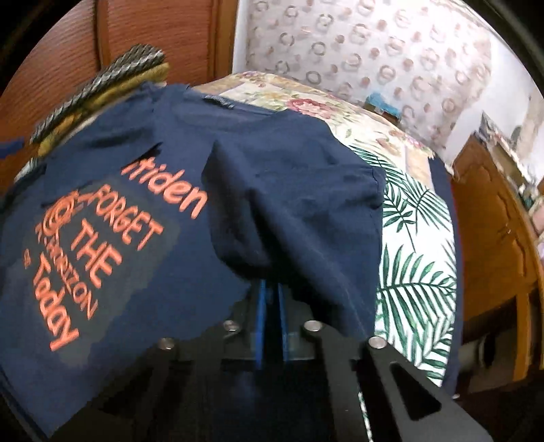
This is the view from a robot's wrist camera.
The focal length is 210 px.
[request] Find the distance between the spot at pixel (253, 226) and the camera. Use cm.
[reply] about 11.7 cm
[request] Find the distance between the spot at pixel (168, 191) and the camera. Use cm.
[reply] about 14.2 cm
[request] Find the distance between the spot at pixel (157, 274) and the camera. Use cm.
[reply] about 10.8 cm
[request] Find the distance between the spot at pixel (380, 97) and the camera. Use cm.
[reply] about 135.6 cm
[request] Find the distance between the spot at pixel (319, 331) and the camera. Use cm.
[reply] about 6.9 cm
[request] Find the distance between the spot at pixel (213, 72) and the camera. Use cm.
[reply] about 98.6 cm
